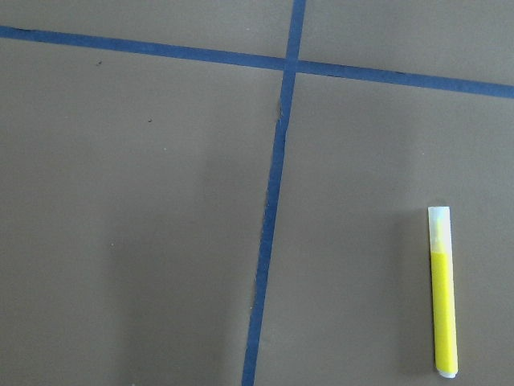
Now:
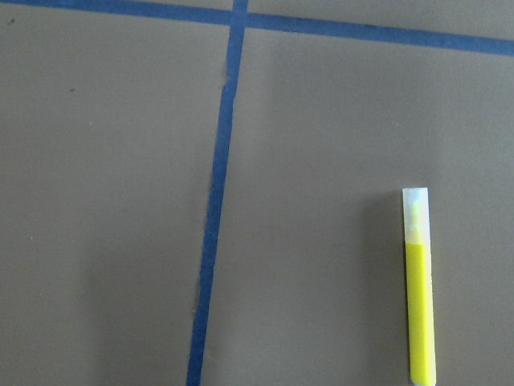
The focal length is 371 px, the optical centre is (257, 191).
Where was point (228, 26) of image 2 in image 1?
[282, 71]
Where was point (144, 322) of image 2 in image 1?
[208, 318]
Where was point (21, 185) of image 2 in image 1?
[105, 200]
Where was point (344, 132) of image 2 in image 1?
[378, 159]
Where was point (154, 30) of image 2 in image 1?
[221, 73]
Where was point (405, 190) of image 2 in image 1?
[430, 208]
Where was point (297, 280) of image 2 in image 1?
[339, 283]
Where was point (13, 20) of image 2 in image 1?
[102, 62]
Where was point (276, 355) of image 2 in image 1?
[321, 347]
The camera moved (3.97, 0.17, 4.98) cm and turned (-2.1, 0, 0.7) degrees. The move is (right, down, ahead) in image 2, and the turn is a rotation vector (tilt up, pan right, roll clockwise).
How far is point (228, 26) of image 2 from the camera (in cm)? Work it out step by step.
In image 1: (282, 71)
Lens distortion: small
With the camera's turn undone = (282, 71) rotated by (2.1, 0, -0.7) degrees = (281, 55)
Shift in x = 281 - 228 = 53 px
Pixels from centre = 281 - 257 = 24 px
Depth = (focal length * move right - pixels from centre * move ahead) / shift = (371 * 3.97 - 24 * 4.98) / 53 = (1472.87 - 119.52) / 53 = 1353.35 / 53 = 25.5 cm
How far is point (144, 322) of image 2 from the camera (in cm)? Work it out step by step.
In image 1: (208, 318)
Lens distortion: small
With the camera's turn undone = (208, 318) rotated by (2.1, 0, -0.7) degrees = (210, 304)
Shift in x = 210 - 144 = 66 px
Pixels from centre = 210 - 257 = -47 px
Depth = (focal length * move right - pixels from centre * move ahead) / shift = (371 * 3.97 - (-47) * 4.98) / 66 = (1472.87 - (-234.06)) / 66 = 1706.93 / 66 = 25.9 cm
